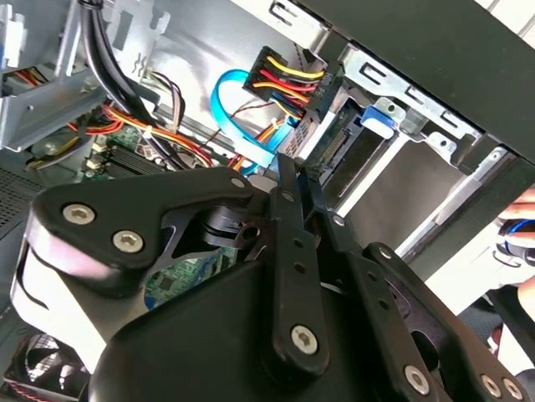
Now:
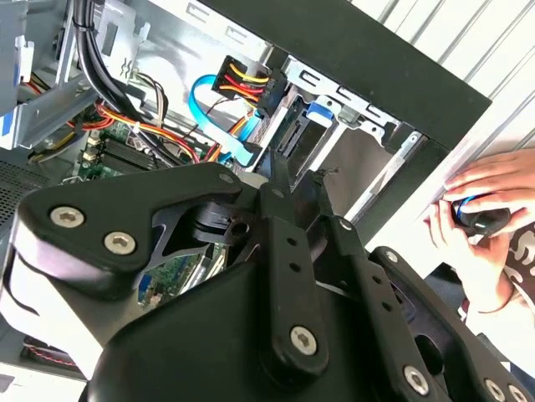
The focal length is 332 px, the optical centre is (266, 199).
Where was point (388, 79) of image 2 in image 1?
[476, 78]
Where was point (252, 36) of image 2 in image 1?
[304, 15]
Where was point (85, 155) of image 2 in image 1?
[89, 163]
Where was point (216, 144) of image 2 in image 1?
[237, 156]
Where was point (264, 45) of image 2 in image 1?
[318, 28]
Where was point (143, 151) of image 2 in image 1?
[154, 160]
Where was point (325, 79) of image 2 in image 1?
[393, 76]
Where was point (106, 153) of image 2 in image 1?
[113, 162]
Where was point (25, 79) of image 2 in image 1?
[11, 63]
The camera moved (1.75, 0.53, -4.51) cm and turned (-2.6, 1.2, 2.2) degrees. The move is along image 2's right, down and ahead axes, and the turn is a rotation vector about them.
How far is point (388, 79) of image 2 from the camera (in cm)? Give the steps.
Same point in image 1: (476, 78)
Lens distortion: small
Without the rotation = (476, 78) rotated by (2.6, -1.2, -2.2) degrees = (465, 54)
Shift in x = 465 - 388 = 77 px
Pixels from centre = 465 - 266 = 199 px
Depth = (focal length * move right - pixels from centre * move ahead) / shift = (332 * 1.75 - 199 * (-4.51)) / 77 = (581 - (-897.49)) / 77 = 1478.49 / 77 = 19.2 cm
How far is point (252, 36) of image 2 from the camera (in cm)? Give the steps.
Same point in image 1: (304, 15)
Lens distortion: small
Without the rotation = (304, 15) rotated by (2.6, -1.2, -2.2) degrees = (290, -6)
Shift in y = -6 - 36 = -42 px
Pixels from centre = -6 - 199 = -205 px
Depth = (focal length * move down - pixels from centre * move ahead) / shift = (332 * 0.53 - (-205) * (-4.51)) / (-42) = (175.96 - 924.55) / (-42) = -748.59 / (-42) = 17.8 cm
